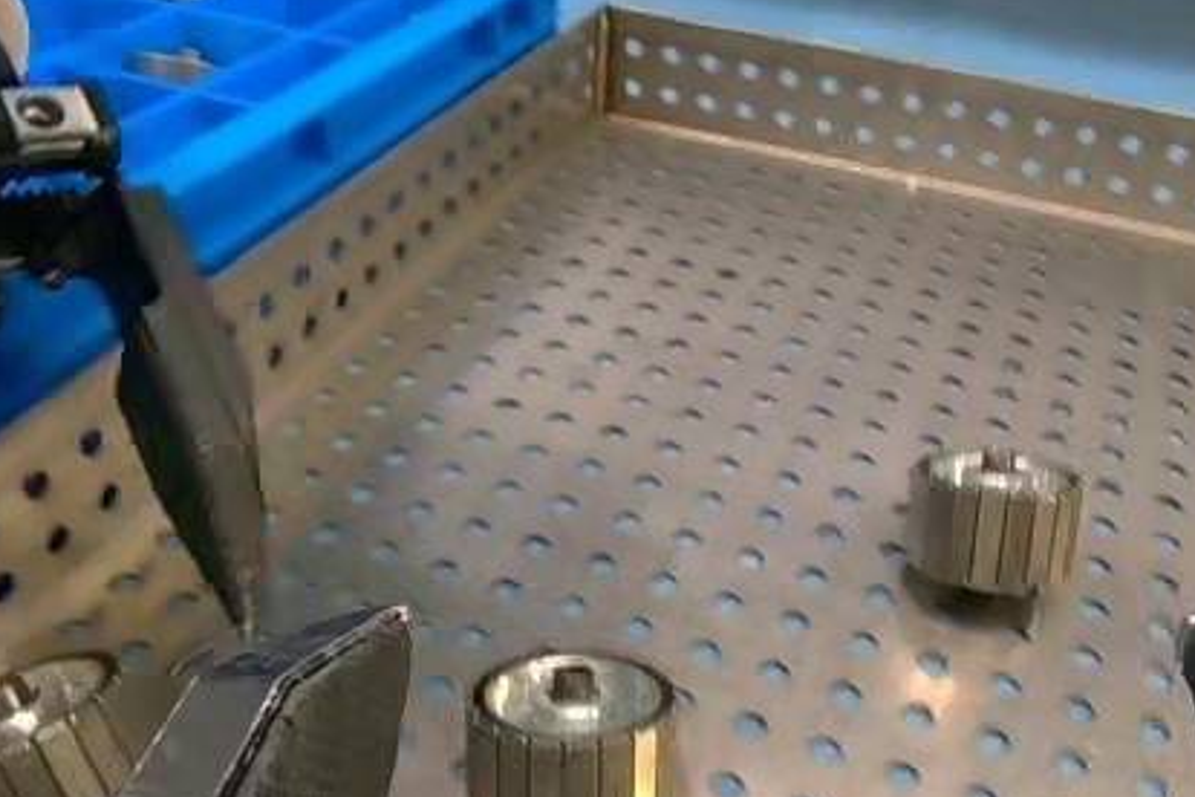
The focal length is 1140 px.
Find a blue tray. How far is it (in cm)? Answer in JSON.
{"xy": [339, 24], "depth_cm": 39.4}
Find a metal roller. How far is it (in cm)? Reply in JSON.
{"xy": [575, 769], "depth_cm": 19.2}
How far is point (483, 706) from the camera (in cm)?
20.5
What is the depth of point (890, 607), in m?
0.255
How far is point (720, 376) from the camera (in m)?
0.316
